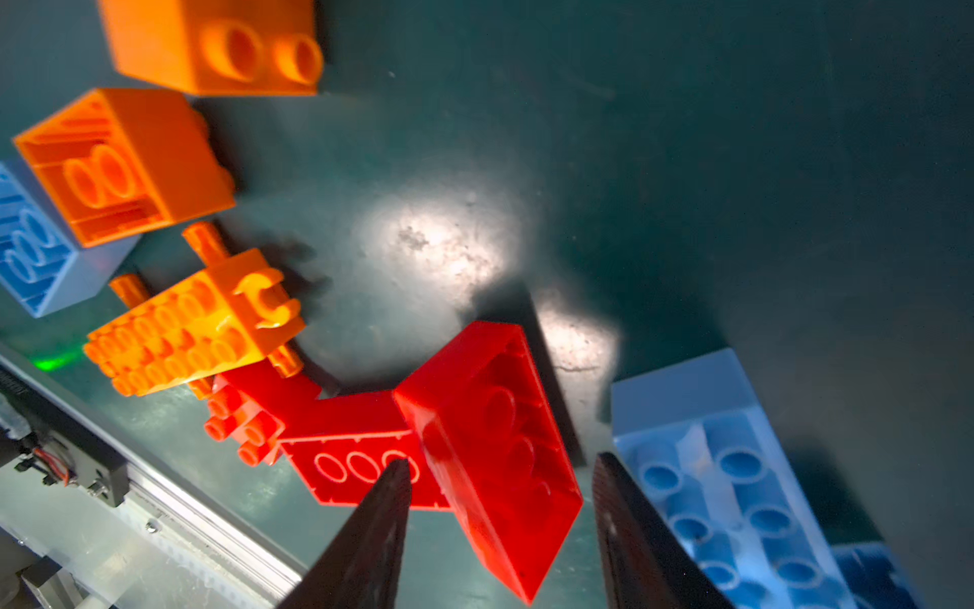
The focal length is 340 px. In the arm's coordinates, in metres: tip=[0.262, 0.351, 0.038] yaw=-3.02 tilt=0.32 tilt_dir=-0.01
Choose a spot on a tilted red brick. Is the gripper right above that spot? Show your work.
Tilted red brick: pixel (490, 432)
Where the gripper would land: (484, 478)
Error right in the picture ≈ 0.001 m
Error up in the picture ≈ 0.017 m
Picture right, in the arm's axes = (cos(yaw), sin(yaw)) = (cos(-3.02), sin(-3.02)) = (-0.993, -0.121)
Picture up, in the arm's axes = (-sin(yaw), cos(yaw)) = (0.121, -0.993)
Move = error right × picture right + error up × picture up = 0.001 × (-0.993, -0.121) + 0.017 × (0.121, -0.993) = (0.001, -0.017) m
Goal = tip + move = (0.262, 0.351) + (0.001, -0.017) = (0.263, 0.334) m
Length of the move = √(0.001² + (-0.017)²) = 0.017 m
Lined up (within 0.02 m)? 0.017 < 0.02, so yes
